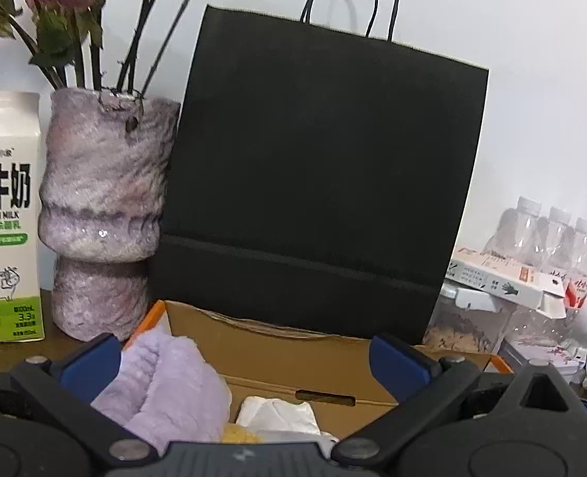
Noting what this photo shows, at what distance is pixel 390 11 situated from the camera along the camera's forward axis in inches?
15.05

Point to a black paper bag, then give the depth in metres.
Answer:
[314, 183], 0.314 metres

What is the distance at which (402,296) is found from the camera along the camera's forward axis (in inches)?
13.30

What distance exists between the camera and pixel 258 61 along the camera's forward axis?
0.290m

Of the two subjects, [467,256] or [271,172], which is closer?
[271,172]

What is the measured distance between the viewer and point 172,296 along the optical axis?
327mm

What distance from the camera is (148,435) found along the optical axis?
14.4 cm

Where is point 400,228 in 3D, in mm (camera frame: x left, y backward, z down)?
(-91, -323, -9)

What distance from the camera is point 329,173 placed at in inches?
12.31

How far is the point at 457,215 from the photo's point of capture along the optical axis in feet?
1.044

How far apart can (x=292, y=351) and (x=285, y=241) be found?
0.097 meters

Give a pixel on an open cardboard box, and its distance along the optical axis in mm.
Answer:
[299,351], 333 mm

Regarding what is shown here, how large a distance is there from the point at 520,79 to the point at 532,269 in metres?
0.235

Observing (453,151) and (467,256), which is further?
(467,256)

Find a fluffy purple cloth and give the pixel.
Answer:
(169, 393)

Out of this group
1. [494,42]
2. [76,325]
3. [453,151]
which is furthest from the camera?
[494,42]

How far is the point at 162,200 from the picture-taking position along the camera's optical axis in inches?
13.01

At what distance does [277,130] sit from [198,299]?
0.158 meters

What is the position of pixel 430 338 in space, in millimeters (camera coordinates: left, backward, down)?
(-137, -360, 97)

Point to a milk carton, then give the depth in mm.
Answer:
(2, 225), 262 mm

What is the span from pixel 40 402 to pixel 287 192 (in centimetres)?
26.5
